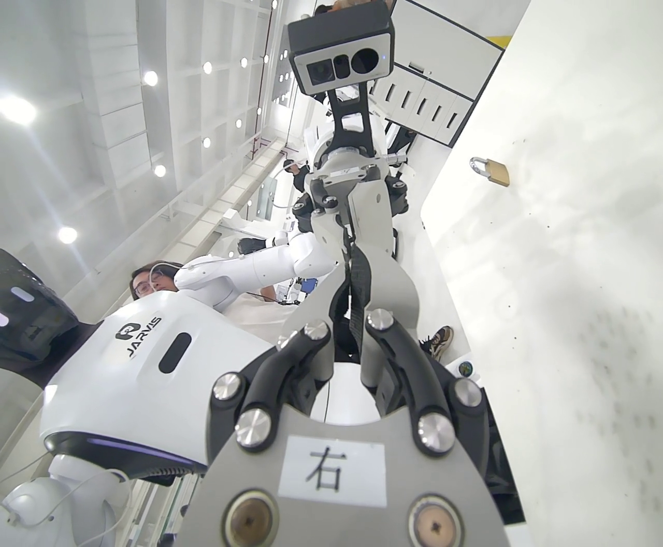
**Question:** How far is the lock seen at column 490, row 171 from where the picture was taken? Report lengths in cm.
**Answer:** 37.2

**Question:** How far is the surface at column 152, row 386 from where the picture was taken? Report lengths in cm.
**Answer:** 33.6

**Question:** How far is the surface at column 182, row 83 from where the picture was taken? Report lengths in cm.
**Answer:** 384.6

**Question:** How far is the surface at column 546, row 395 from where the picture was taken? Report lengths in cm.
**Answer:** 23.5

